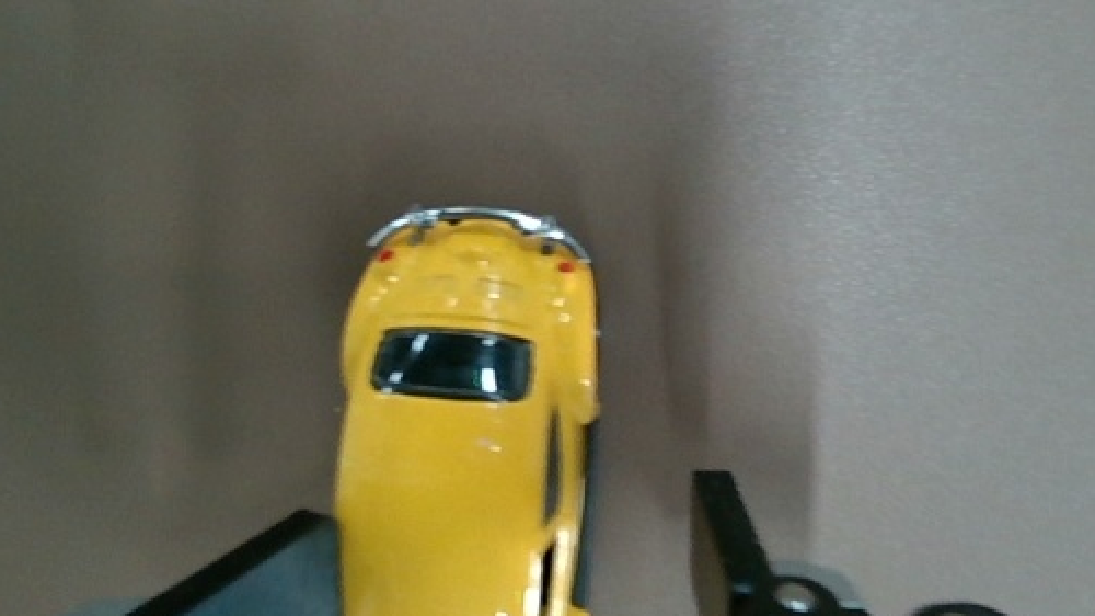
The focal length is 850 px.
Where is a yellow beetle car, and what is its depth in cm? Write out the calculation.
Pixel: (474, 312)
Edges: (341, 453), (588, 458)
Apparent span = √((588 - 341)² + (458 - 453)²) = 247 px
Real span ≈ 4.0 cm
Distance from the camera = focal length · real span / apparent span = 850 · 4.0 / 247 = 13.8 cm
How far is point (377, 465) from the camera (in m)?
0.132
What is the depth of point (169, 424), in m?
0.173
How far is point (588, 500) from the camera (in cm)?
16.0
